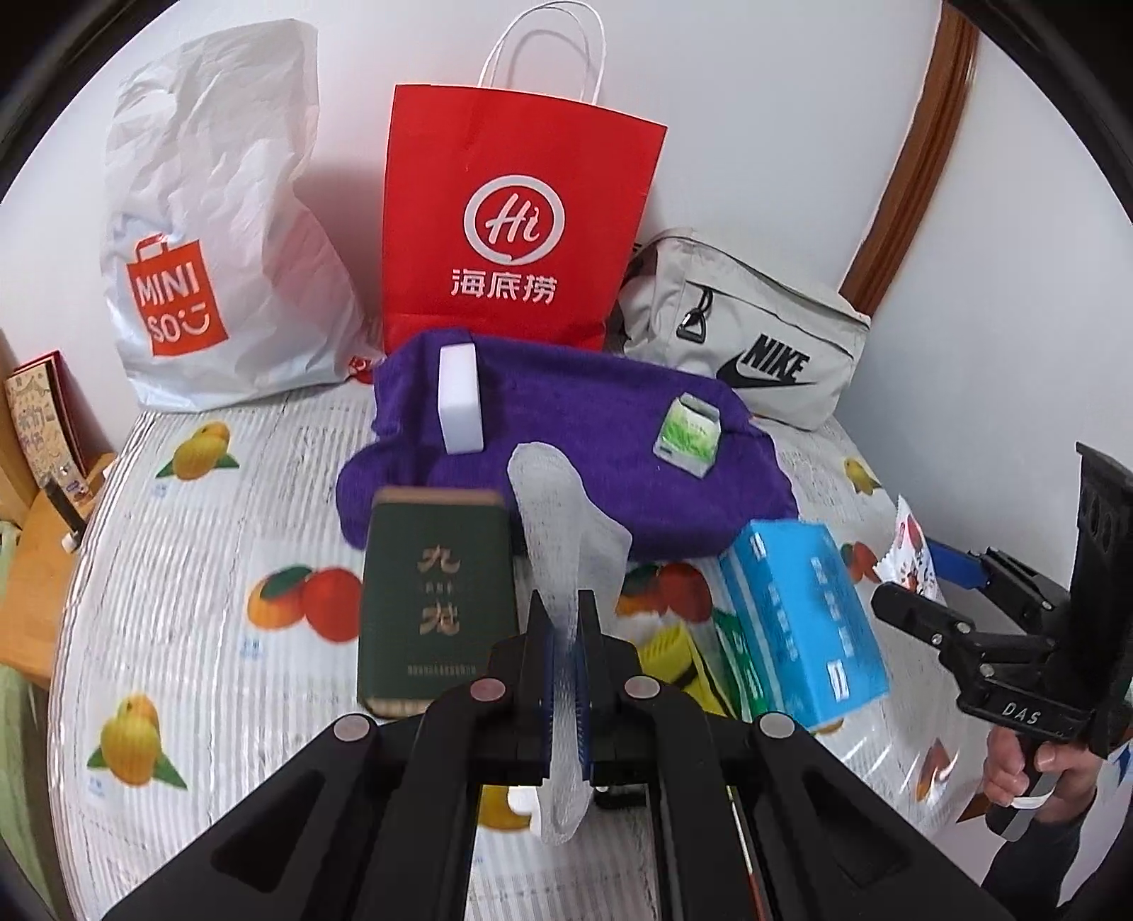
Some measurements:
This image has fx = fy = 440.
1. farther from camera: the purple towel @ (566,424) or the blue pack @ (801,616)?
purple towel
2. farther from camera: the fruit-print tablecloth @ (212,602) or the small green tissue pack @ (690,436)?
small green tissue pack
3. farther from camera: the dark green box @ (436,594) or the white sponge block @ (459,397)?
white sponge block
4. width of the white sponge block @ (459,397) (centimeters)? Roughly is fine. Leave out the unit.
3
